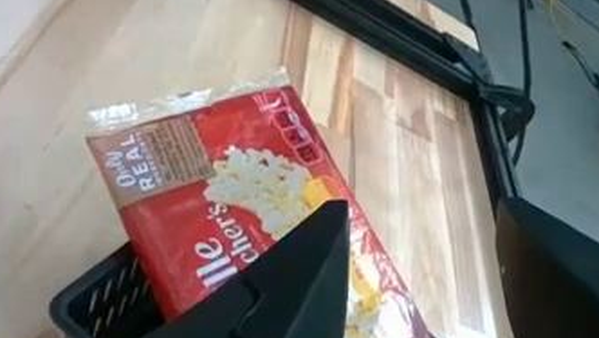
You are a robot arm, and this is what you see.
The estimated depth of pixel (554, 31) from the camera is 413 cm.
Relative to the camera, pixel (325, 165) sits at a depth of 28 cm.
The Euclidean distance from pixel (26, 69) to pixel (325, 165) measures 18 cm.
